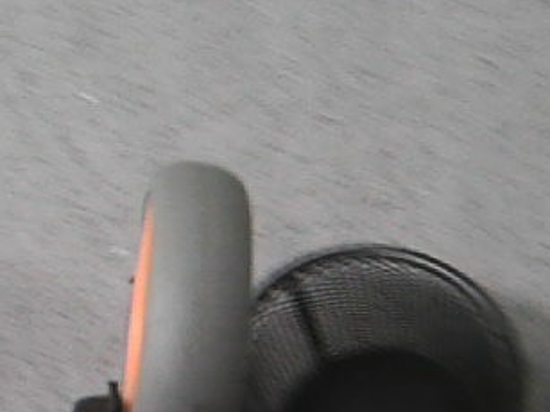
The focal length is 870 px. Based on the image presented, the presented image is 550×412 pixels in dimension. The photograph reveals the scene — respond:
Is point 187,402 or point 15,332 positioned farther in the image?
point 15,332

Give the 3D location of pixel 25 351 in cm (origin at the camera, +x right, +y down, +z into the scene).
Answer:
(-11.2, 6.6, 38.6)

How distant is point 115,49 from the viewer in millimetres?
459

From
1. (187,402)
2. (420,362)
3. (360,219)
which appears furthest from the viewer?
(360,219)

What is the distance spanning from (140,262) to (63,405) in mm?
291

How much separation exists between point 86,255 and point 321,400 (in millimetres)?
130

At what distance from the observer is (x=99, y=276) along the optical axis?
39.7cm

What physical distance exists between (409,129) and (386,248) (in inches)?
5.47

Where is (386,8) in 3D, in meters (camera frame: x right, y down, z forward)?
(0.053, -0.097, 0.443)

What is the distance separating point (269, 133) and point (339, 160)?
0.120 feet

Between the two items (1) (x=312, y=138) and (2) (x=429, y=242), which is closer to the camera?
(2) (x=429, y=242)

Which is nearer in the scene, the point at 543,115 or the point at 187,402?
the point at 187,402

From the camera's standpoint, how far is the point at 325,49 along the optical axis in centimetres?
43.7

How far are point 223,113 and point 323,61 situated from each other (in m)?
0.05

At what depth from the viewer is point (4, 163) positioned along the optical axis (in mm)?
437

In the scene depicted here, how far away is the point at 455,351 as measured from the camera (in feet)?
1.07

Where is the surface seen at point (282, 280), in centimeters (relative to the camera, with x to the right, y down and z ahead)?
(0.2, 2.4, 28.2)

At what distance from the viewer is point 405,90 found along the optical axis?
1.373 ft

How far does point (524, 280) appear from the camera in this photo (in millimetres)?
368

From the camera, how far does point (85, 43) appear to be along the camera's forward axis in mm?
465

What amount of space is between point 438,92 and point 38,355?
0.714 feet

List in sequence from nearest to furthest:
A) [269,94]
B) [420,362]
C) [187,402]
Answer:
[187,402] < [420,362] < [269,94]

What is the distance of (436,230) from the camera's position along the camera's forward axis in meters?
0.38
